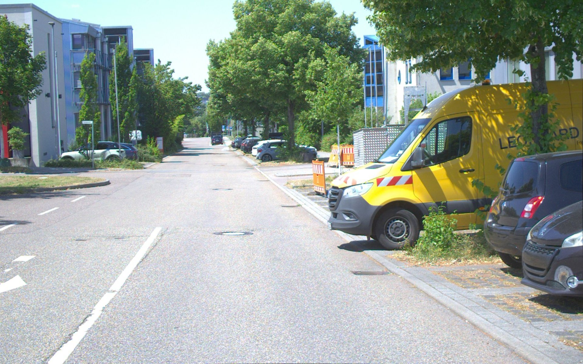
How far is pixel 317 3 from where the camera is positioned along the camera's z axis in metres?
63.3

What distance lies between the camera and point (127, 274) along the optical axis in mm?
14285

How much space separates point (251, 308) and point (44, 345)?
2.71m

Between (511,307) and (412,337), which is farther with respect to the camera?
(511,307)

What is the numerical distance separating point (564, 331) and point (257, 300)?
3.76m

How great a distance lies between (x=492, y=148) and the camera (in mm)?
16576

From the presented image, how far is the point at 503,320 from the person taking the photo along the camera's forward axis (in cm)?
970

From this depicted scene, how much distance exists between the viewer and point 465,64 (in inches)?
613

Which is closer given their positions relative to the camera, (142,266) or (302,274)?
(302,274)

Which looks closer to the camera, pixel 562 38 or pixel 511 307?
pixel 511 307

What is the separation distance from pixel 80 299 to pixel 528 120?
26.6 ft

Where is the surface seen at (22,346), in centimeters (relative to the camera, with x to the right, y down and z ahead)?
(-230, 144, 897)

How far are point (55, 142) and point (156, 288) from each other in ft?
177

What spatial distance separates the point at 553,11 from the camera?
1450 cm

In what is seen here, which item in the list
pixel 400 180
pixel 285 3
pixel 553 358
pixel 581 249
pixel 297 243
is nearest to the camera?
pixel 553 358

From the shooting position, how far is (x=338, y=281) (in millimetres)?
13267

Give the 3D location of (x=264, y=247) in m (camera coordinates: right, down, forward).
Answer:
(-0.43, 1.20, 17.97)

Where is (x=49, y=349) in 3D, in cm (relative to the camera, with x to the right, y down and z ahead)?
(-204, 145, 887)

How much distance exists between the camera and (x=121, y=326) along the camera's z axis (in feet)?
32.7

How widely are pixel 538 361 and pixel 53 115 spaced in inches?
2324

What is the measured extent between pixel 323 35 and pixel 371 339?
57.2m

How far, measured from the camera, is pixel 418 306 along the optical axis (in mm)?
11001

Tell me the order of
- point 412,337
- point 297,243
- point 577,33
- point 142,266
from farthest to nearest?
point 297,243 > point 142,266 > point 577,33 > point 412,337
